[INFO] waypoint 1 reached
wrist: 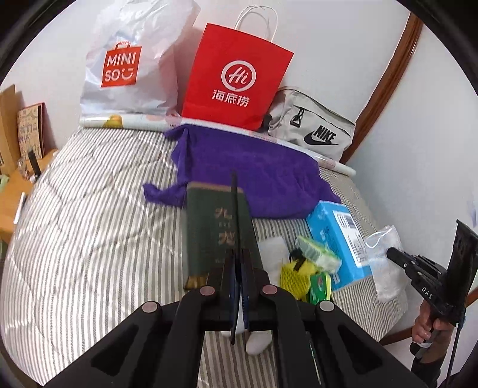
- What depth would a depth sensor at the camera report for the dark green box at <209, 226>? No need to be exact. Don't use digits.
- nineteen centimetres
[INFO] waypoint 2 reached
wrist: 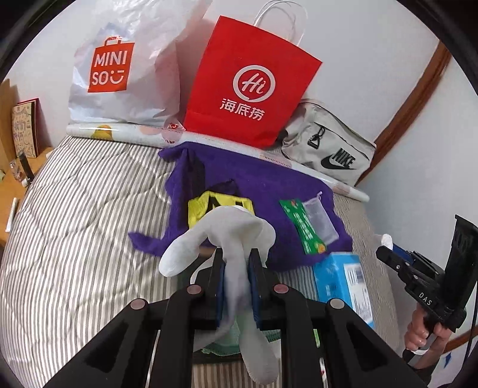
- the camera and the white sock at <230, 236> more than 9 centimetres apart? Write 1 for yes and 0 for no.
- 1
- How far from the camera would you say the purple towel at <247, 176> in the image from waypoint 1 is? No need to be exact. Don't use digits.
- thirty-six centimetres
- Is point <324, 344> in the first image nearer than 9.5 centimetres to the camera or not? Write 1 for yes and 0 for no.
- 1
